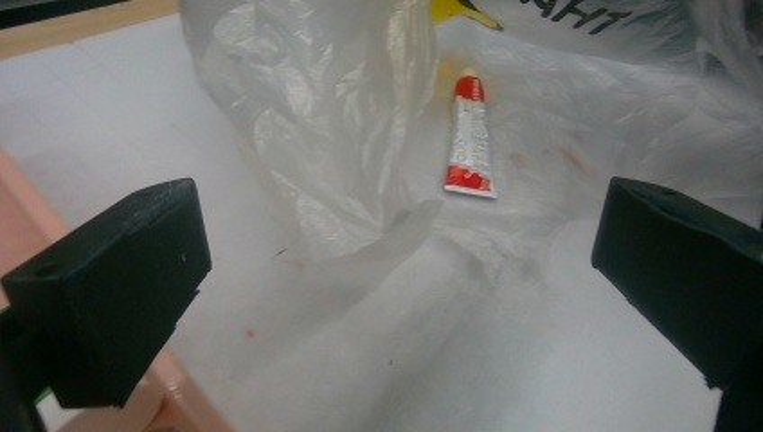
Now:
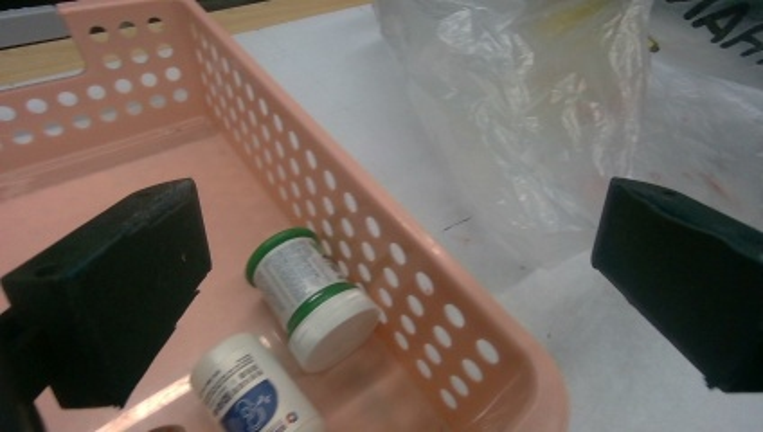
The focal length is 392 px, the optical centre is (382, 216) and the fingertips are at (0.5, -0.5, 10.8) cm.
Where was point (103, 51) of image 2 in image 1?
out of view
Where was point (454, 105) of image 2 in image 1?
[240, 114]
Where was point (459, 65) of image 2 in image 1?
[244, 67]
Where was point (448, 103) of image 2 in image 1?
[235, 112]
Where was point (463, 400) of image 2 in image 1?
out of view
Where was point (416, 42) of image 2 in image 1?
[199, 45]
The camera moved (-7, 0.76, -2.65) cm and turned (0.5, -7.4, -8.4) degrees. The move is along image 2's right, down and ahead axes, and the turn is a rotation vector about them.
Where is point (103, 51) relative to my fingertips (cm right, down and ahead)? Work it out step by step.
In image 1: out of view, so can't triangulate
Estimated depth ≈ 22.4 cm
Right of the camera ≈ -16.1 cm
Down from the camera ≈ -9.6 cm
Offset = (right, down, depth) − fingertips = (-16.1, -9.6, 22.4) − (0.5, -0.5, 10.8) = (-16.6, -9.1, 11.6) cm
Between the fingers? no
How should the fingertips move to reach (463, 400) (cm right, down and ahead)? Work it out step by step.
In image 1: out of view, so can't triangulate
Estimated depth ≈ 14.7 cm
Right of the camera = (x − centre x) × depth ÷ focal length = (463 − 382) × 14.7 ÷ 392 = 3.0 cm
Down from the camera = (y − centre y) × depth ÷ focal length = (400 − 216) × 14.7 ÷ 392 = 6.9 cm
Offset = (right, down, depth) − fingertips = (3.0, 6.9, 14.7) − (0.5, -0.5, 10.8) = (2.5, 7.4, 3.9) cm
Between the fingers? no
